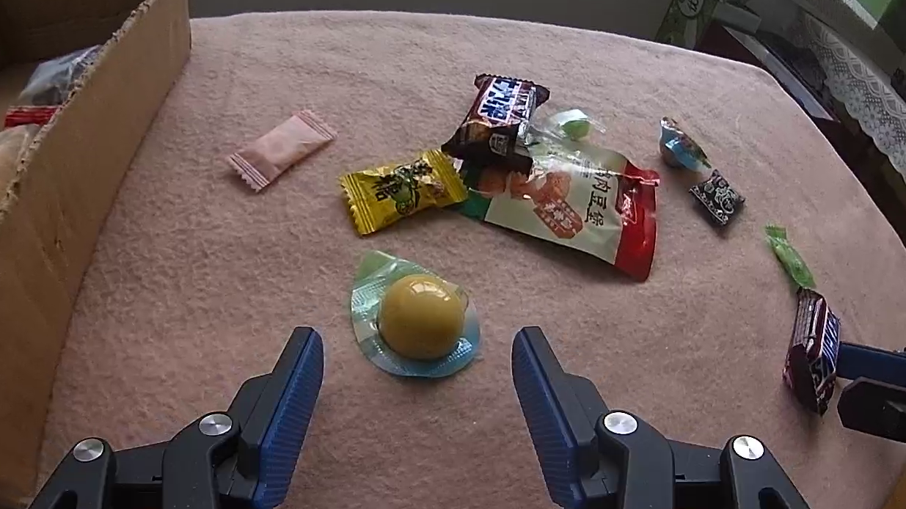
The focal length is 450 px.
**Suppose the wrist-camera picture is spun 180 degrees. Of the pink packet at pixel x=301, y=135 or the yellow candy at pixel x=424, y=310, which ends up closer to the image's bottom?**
The pink packet.

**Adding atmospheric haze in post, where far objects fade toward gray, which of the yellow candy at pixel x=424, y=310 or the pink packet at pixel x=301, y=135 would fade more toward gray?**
The pink packet.

